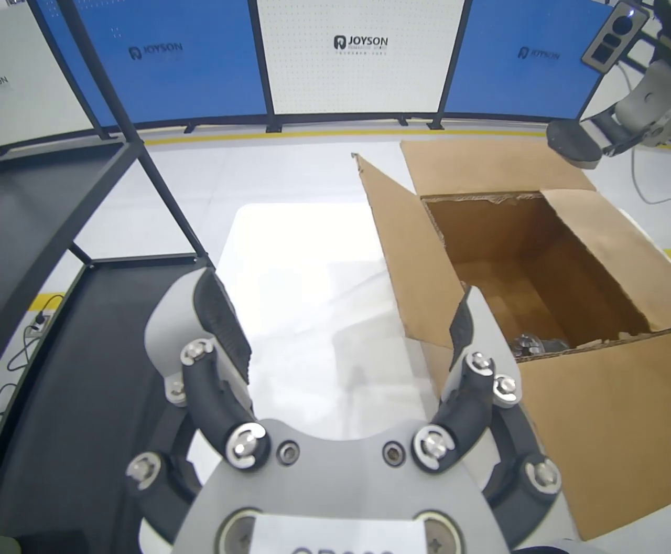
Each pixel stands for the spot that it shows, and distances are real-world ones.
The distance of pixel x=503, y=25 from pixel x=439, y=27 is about 55 centimeters.
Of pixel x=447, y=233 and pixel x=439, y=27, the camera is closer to pixel x=447, y=233.
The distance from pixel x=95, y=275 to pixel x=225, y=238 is 74 centimeters.
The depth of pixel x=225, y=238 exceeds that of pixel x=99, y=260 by 68 centimeters.
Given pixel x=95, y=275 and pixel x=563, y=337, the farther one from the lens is pixel x=95, y=275.
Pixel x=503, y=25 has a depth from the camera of 177 centimeters.
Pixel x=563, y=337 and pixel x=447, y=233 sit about 25 centimeters from each other.
